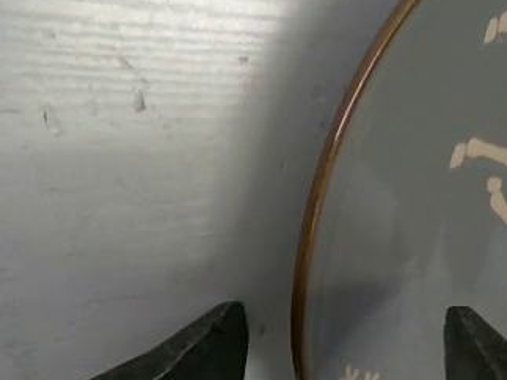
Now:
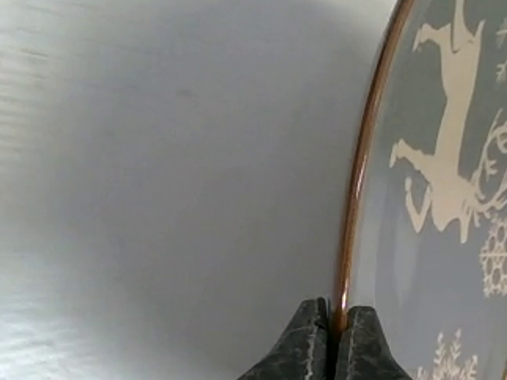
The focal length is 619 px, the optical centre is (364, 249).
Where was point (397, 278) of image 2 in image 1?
moved
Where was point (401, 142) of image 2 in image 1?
moved
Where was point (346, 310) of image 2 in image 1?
on the gripper
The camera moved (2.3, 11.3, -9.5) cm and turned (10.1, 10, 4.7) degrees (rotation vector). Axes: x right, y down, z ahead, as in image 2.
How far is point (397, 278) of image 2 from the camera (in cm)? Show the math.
In image 1: it moved, so can't triangulate
Estimated depth ≈ 18.1 cm
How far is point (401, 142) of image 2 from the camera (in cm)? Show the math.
In image 1: it moved, so can't triangulate
Estimated depth ≈ 16.4 cm
